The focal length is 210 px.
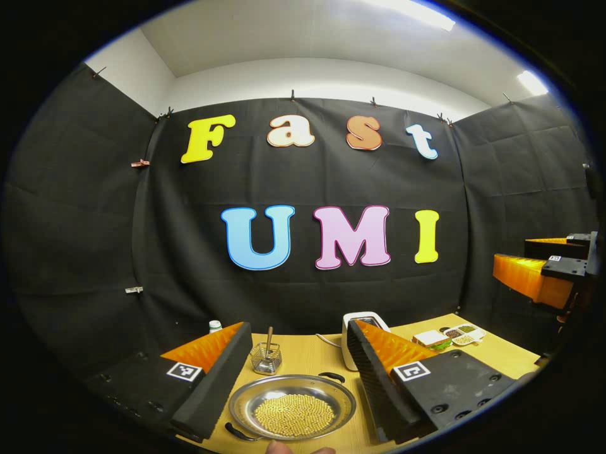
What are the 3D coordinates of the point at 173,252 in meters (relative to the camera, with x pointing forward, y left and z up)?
(0.842, 0.626, -0.137)

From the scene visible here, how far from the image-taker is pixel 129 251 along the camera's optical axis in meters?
0.75

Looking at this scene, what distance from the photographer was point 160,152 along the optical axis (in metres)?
0.87

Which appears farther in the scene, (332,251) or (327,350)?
(332,251)

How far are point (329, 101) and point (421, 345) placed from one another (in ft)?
4.51

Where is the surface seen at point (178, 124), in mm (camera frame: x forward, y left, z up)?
(892, 737, 695)

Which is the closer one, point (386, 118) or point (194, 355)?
point (194, 355)

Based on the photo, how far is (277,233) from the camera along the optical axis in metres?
0.91

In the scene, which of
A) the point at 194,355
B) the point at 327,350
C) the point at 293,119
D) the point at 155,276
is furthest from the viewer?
the point at 293,119

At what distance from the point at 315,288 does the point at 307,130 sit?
2.907ft

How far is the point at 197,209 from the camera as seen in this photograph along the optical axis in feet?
2.92

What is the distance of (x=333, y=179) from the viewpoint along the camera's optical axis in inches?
36.83

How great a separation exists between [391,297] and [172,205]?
4.025 ft

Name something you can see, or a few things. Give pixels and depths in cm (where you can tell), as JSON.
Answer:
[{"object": "wooden table", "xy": [305, 359], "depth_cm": 59.1}, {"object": "pot", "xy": [292, 413]}, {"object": "wire basket", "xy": [265, 358]}]

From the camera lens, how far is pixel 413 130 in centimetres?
96.2

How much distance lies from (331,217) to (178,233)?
735 mm

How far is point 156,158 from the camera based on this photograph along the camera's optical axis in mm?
871

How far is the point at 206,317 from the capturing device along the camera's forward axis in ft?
2.75
